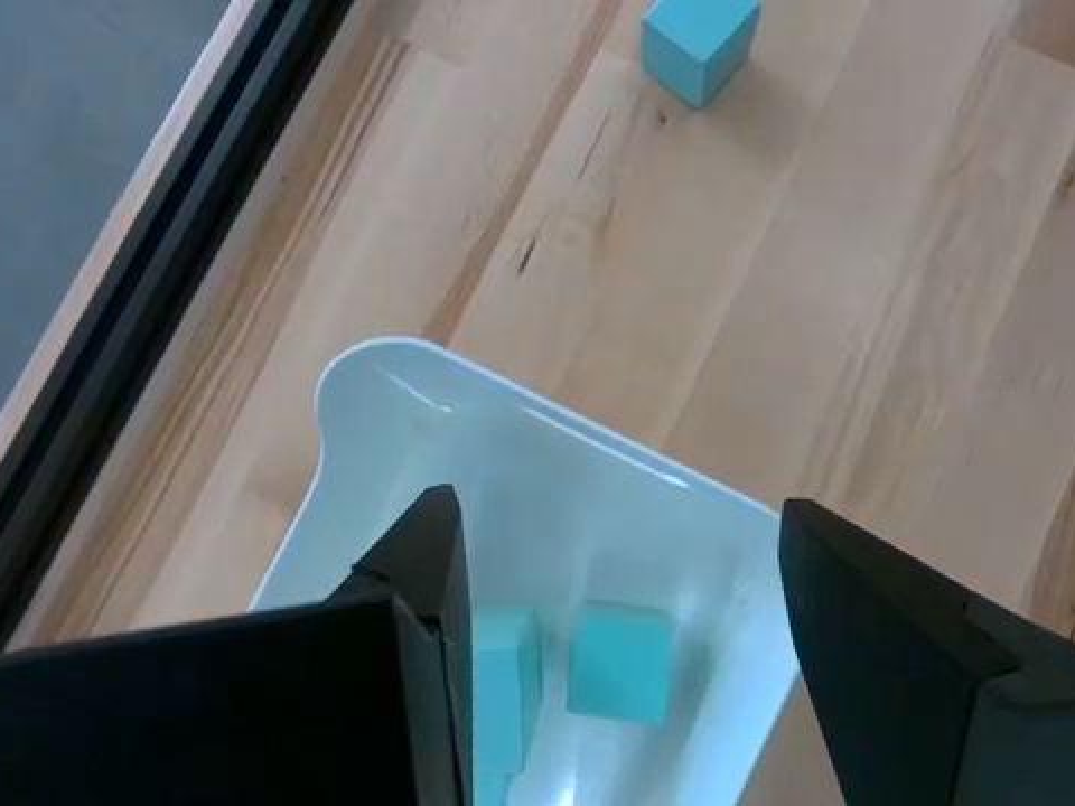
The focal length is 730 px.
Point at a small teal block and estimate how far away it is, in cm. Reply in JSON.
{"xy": [699, 54], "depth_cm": 24.3}
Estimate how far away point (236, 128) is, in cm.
25.7
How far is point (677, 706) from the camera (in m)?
0.24
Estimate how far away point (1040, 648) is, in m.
0.06
